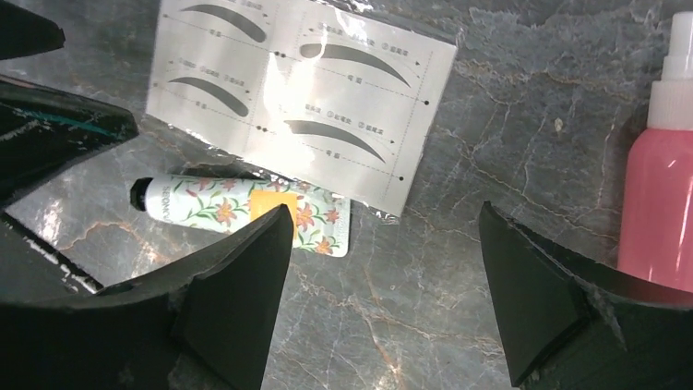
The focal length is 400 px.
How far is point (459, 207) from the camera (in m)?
0.18
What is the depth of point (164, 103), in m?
0.21
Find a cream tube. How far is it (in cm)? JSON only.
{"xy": [213, 204], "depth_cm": 19.6}
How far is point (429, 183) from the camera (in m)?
0.18
